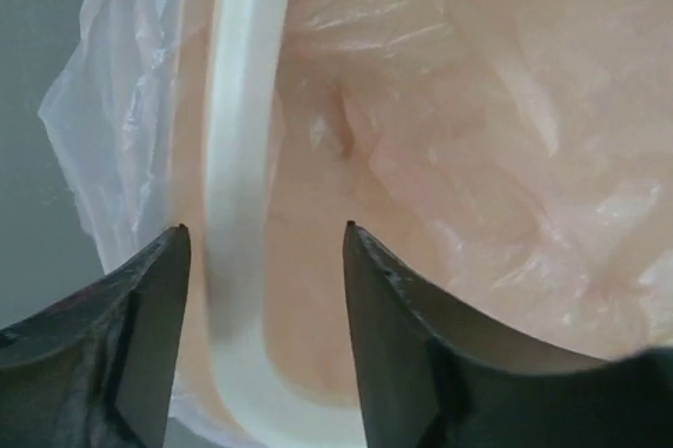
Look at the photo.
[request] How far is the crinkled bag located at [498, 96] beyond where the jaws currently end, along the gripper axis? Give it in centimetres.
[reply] 12.4cm
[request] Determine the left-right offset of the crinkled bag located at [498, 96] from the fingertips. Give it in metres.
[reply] Right 0.117m
